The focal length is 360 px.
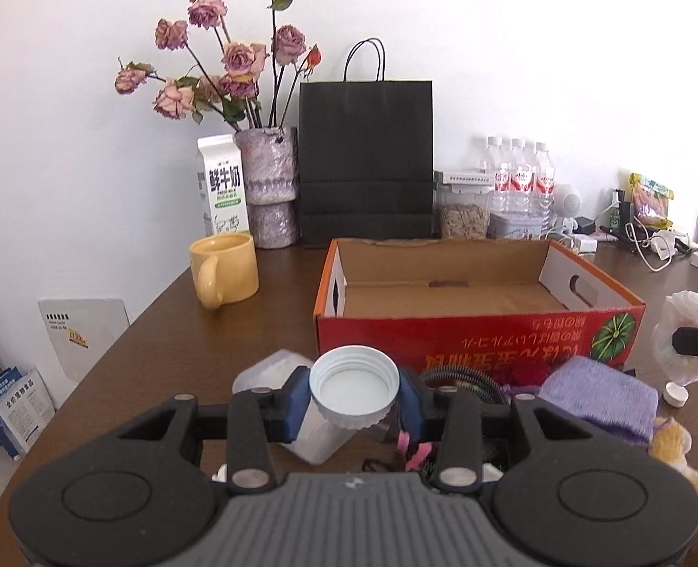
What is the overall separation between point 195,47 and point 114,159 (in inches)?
13.47

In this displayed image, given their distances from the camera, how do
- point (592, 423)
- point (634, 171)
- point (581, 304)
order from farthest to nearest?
point (634, 171) → point (581, 304) → point (592, 423)

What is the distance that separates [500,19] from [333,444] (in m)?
0.89

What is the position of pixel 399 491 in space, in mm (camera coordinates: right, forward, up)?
(9, 55, -37)

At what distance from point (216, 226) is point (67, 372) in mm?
973

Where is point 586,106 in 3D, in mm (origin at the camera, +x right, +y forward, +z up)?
(598, 664, 453)

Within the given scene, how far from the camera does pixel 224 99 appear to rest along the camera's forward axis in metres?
0.57

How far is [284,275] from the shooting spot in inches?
22.06

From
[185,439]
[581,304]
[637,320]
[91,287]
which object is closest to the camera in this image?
[185,439]

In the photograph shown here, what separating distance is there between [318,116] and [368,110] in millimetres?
94

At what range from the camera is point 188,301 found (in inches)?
18.86

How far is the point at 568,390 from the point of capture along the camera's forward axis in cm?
20.4

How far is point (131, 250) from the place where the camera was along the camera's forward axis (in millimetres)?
806

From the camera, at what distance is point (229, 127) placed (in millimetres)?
703

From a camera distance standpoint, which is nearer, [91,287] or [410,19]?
[410,19]

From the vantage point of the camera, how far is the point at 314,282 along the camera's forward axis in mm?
528

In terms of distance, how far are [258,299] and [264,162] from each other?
28.4 cm

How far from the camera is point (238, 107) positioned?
0.58 m

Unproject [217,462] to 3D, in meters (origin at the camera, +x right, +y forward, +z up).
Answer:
(-0.095, 0.218, -0.128)

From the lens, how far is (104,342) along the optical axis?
2.982ft

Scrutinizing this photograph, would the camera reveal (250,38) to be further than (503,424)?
Yes

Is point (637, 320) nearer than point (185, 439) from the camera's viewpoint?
No

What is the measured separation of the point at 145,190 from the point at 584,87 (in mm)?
1131
